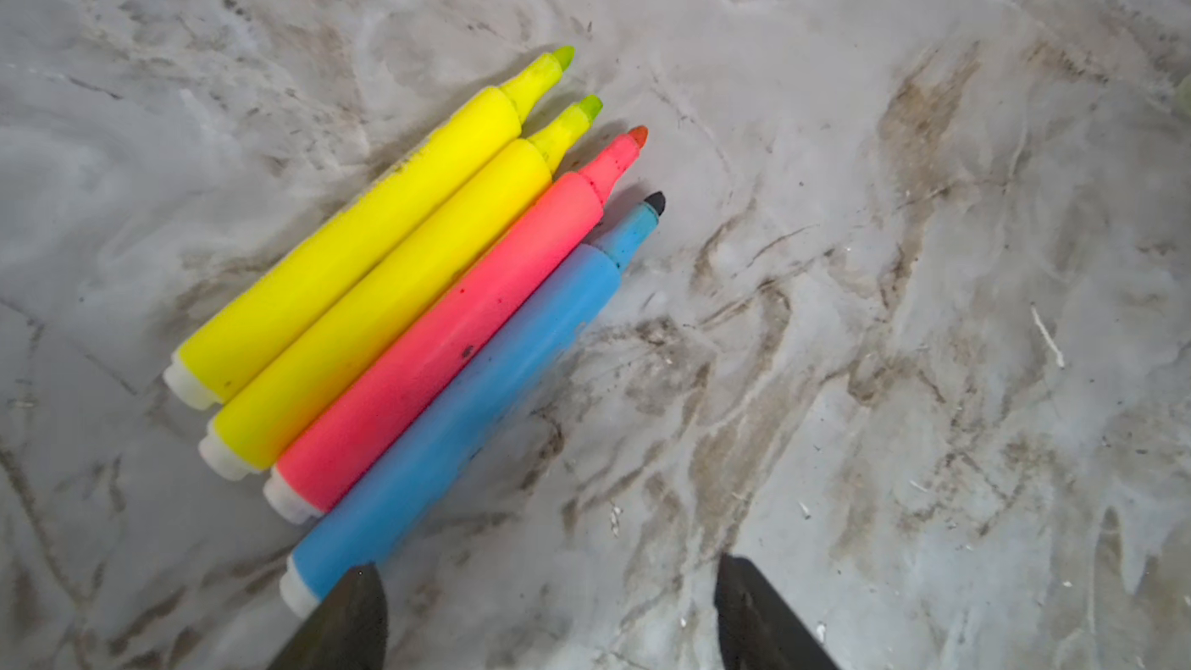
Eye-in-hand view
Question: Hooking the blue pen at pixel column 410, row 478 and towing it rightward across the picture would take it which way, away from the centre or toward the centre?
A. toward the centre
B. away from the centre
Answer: A

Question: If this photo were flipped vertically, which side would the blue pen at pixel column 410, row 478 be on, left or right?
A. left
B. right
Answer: A

